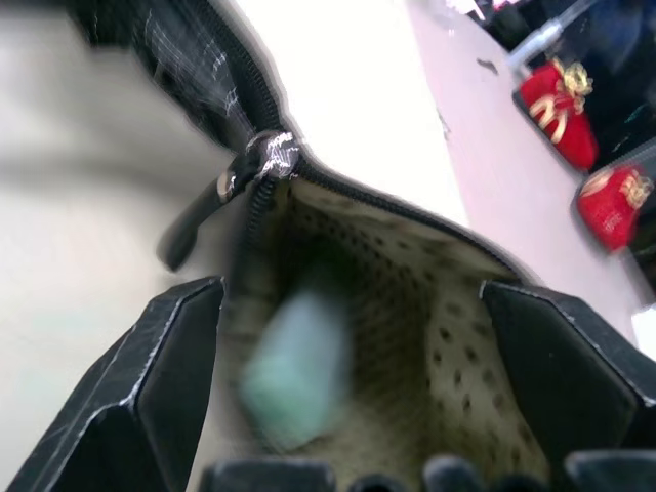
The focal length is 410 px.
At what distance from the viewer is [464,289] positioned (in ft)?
0.37

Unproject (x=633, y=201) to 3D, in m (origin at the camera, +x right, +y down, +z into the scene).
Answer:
(0.394, -0.057, 0.511)

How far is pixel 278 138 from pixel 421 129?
0.963ft

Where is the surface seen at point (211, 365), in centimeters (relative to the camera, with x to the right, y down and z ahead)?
(-2.5, 2.6, 8.9)

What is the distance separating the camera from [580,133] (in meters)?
0.59

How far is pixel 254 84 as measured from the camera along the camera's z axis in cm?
12.8

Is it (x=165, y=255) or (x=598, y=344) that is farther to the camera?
(x=165, y=255)

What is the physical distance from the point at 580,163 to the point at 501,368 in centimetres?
62.7

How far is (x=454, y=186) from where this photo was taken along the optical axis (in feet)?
1.21

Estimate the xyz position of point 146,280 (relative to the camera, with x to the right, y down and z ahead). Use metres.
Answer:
(-0.069, 0.013, 0.157)

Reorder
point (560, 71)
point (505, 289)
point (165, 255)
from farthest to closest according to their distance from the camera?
point (560, 71) > point (165, 255) > point (505, 289)

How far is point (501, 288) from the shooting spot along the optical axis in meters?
0.09

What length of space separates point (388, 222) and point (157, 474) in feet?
0.28

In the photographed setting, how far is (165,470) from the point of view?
0.204 ft

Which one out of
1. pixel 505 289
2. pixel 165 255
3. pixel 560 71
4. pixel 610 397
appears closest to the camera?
pixel 610 397

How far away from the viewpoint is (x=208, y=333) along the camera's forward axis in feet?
0.29

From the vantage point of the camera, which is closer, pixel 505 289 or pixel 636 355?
pixel 636 355

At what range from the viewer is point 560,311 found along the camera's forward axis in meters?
0.07

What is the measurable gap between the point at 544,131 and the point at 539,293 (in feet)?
2.06

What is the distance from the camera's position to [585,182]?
0.56 metres

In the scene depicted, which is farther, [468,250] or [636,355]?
[468,250]

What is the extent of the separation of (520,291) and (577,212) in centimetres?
58.3

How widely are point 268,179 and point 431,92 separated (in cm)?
37.5
